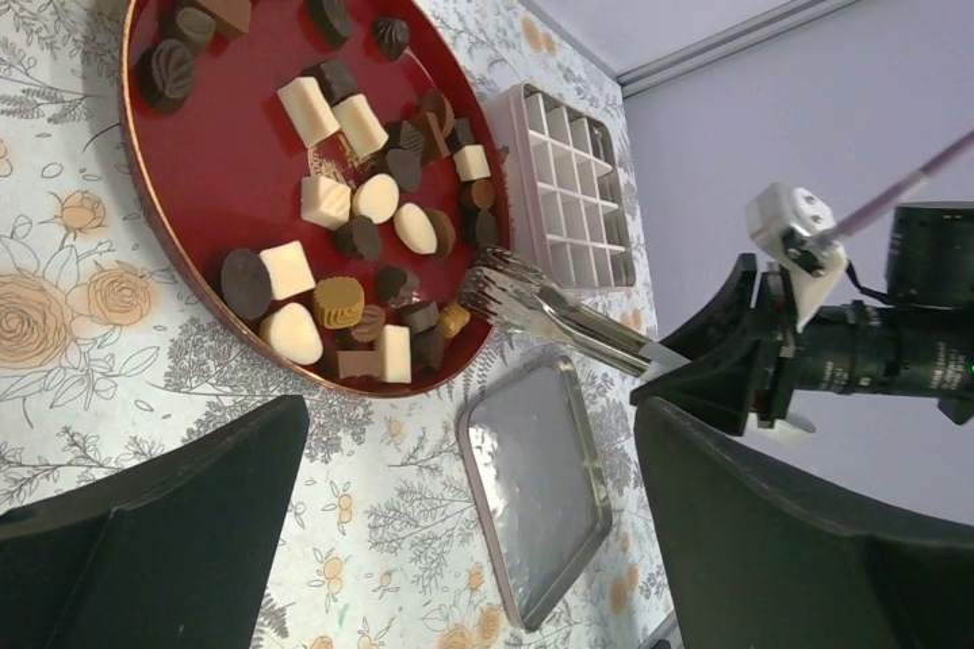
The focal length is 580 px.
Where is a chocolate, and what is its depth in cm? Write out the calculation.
Position in the image: (246, 287)
Edge pixels: (246, 249), (246, 319)
Apparent size = 319 - 249 = 70 px
Real size ~ 3.7 cm
Distance from the camera = focal length * real size / apparent size = 580 * 3.7 / 70 = 30.7 cm
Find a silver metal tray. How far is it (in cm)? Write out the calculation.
Position in the image: (533, 467)
Edge pixels: (509, 377), (566, 591)
Apparent size = sqrt((566 - 509)**2 + (591 - 377)**2) = 221 px
Real size ~ 19.3 cm
Distance from the camera = focal length * real size / apparent size = 580 * 19.3 / 221 = 50.7 cm
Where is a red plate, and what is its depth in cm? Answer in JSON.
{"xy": [223, 161], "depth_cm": 30.9}
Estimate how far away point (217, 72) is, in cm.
31.3
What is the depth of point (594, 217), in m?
0.579
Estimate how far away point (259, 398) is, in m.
0.308
